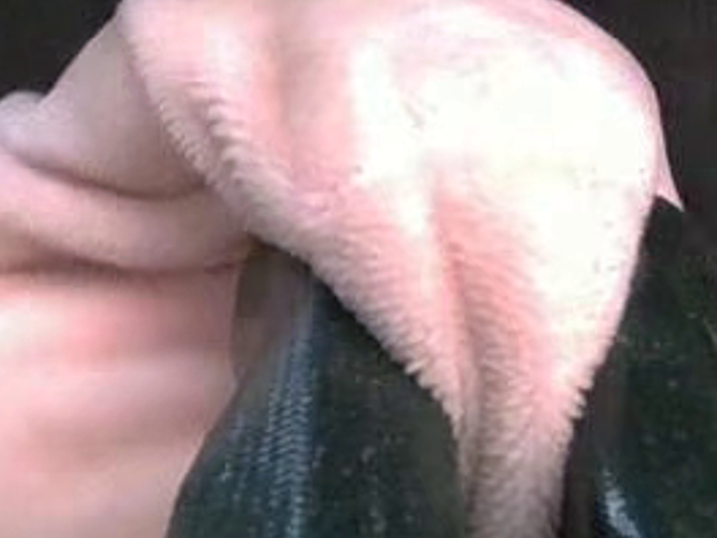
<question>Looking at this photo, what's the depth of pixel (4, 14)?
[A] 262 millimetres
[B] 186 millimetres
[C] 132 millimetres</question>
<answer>[B]</answer>
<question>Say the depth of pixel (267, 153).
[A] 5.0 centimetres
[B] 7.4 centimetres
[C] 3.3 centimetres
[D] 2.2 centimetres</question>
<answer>[B]</answer>
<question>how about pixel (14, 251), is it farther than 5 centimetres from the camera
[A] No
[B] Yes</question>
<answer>[B]</answer>
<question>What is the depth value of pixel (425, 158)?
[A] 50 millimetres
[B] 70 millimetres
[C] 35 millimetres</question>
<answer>[B]</answer>
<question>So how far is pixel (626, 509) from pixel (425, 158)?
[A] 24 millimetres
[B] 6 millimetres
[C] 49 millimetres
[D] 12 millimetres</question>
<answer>[A]</answer>
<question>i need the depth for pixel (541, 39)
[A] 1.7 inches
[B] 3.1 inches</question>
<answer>[B]</answer>
